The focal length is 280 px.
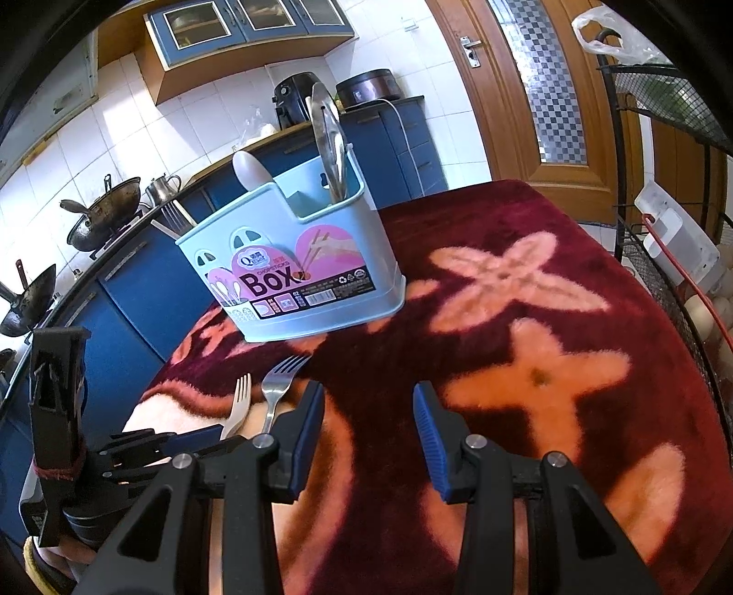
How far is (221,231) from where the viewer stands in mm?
204

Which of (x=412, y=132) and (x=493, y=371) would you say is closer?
(x=493, y=371)

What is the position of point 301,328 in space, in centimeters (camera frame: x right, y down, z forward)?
(-6.3, 1.0, 26.4)

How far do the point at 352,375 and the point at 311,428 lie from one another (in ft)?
0.339

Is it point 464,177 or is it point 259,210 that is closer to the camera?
point 259,210

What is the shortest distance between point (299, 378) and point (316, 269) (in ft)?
0.284

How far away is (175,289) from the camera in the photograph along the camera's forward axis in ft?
2.051

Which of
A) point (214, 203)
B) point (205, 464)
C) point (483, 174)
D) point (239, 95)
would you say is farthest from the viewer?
point (483, 174)

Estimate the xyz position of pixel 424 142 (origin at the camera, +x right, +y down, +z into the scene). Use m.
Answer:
(0.302, -0.933, 1.263)

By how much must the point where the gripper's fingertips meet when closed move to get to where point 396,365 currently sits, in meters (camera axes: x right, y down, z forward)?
(0.019, -0.005, 0.058)

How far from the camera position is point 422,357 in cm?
18.3

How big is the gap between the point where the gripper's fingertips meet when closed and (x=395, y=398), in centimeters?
4.0

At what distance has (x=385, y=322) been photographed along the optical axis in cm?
23.4

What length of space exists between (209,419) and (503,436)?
0.230 m

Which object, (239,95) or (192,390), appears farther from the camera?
(239,95)

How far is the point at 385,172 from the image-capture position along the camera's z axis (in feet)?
3.639

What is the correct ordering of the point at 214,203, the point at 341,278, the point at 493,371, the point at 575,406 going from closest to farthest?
the point at 575,406, the point at 493,371, the point at 341,278, the point at 214,203

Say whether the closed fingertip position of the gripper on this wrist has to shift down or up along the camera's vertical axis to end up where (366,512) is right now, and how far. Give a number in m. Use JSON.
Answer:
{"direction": "down", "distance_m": 0.059}

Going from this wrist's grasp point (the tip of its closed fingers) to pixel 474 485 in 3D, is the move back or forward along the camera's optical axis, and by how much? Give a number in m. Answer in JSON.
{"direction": "back", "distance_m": 0.066}

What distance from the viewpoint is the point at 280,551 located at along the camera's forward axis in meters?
0.107

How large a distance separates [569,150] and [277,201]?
1.432 meters

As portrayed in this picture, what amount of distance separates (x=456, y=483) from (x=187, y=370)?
1.103ft

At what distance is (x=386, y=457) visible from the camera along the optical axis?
0.135m

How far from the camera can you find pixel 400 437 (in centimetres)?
14.2

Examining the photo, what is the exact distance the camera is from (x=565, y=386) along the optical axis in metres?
0.119

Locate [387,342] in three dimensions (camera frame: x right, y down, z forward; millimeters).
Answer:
(15, 18, 211)

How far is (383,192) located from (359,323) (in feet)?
3.405
